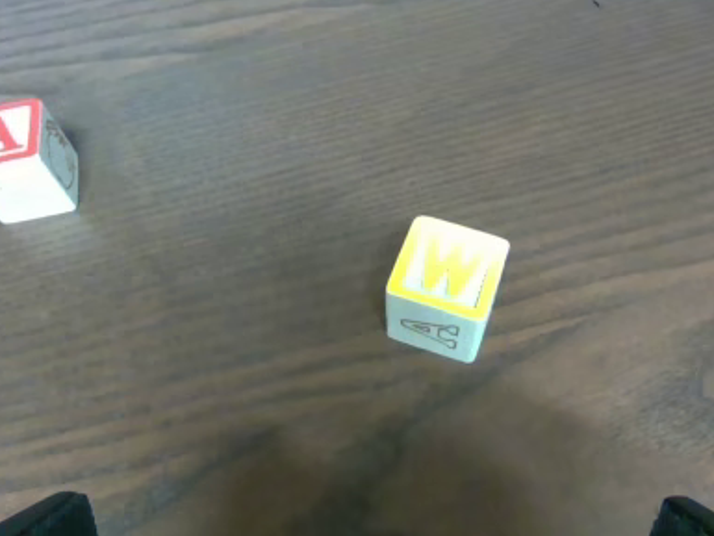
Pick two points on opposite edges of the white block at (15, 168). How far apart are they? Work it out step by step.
Actual size ≈ 4.2 cm
Endpoints: (2, 104), (26, 220)
Size in the image = sqrt((26 - 2)^2 + (220 - 104)^2) = 118 px
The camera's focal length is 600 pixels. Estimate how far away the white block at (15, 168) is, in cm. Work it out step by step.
Depth = focal length * actual size / size in the image = 600 * 4.2 / 118 = 21.4 cm
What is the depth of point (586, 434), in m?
0.18
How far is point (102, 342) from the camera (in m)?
0.20
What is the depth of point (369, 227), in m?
0.22
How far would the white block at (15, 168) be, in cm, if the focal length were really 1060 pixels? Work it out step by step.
Depth = focal length * actual size / size in the image = 1060 * 4.2 / 118 = 37.7 cm
